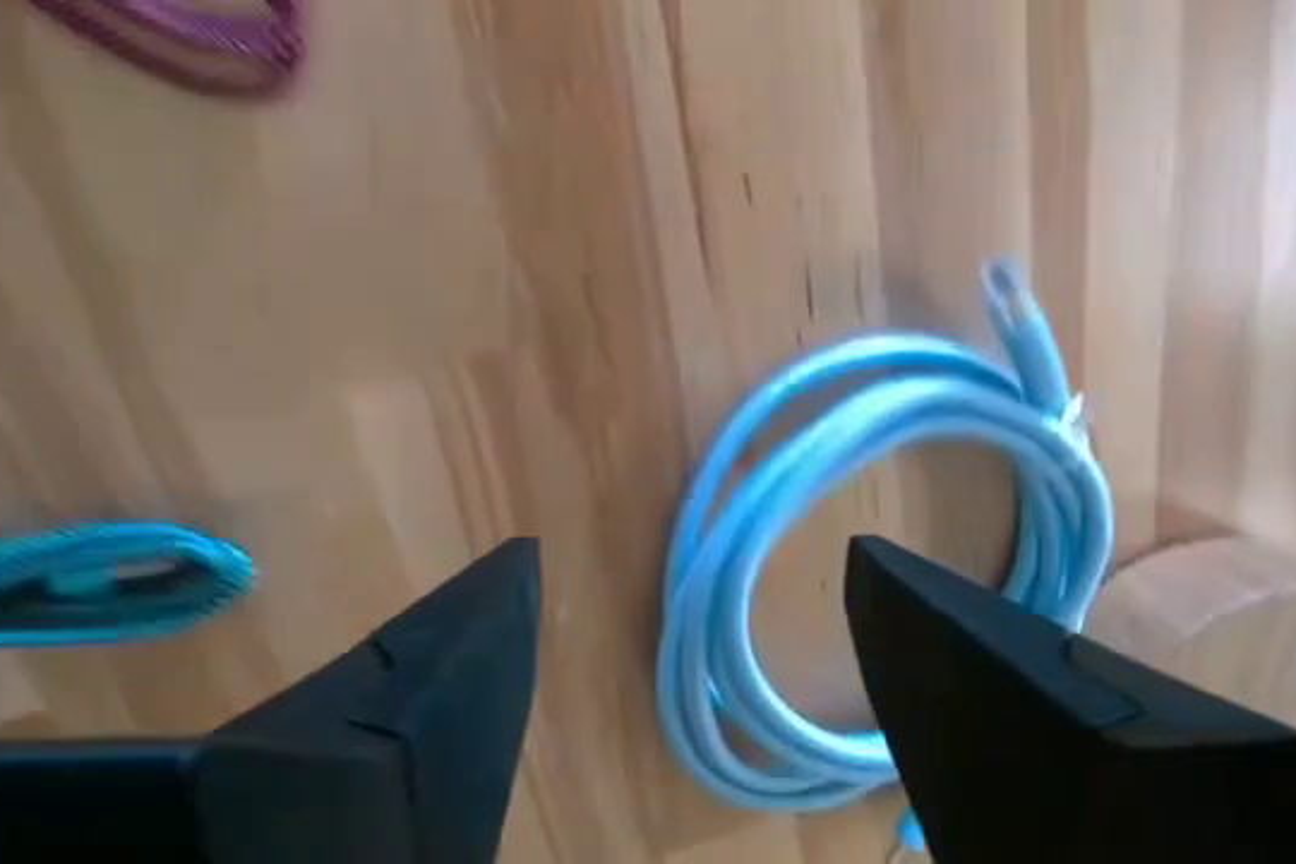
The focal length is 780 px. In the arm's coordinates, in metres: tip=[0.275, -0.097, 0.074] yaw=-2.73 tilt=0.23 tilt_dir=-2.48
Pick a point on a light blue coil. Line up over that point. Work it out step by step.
Light blue coil: pixel (934, 394)
Where the gripper would land: (594, 404)
Offset right in the picture ≈ 0.084 m
Offset up in the picture ≈ 0.002 m
Picture right, in the arm's axes = (cos(yaw), sin(yaw)) = (cos(-2.73), sin(-2.73)) = (-0.916, -0.400)
Picture up, in the arm's axes = (-sin(yaw), cos(yaw)) = (0.400, -0.916)
Move = offset right × picture right + offset up × picture up = 0.084 × (-0.916, -0.400) + 0.002 × (0.400, -0.916) = (-0.076, -0.035) m
Target = tip + move = (0.275, -0.097) + (-0.076, -0.035) = (0.199, -0.132) m
Length of the move = √((-0.076)² + (-0.035)²) = 0.084 m
Lined up already (within 0.02 m)? 0.084 ≥ 0.02, so no
